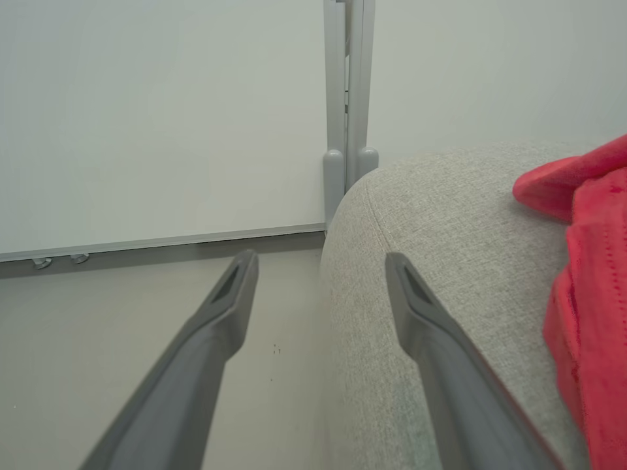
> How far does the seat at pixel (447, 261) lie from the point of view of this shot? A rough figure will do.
17 centimetres
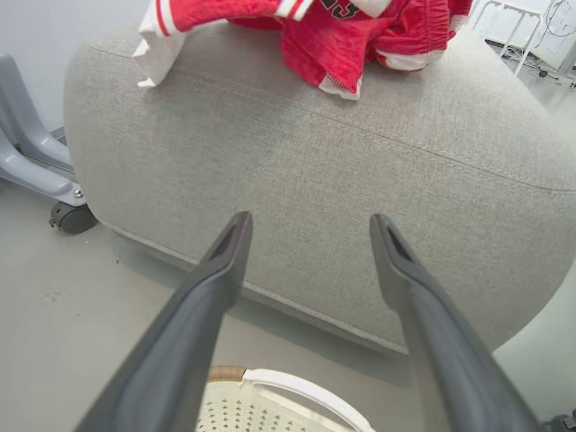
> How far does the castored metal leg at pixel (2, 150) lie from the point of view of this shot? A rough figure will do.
49 centimetres
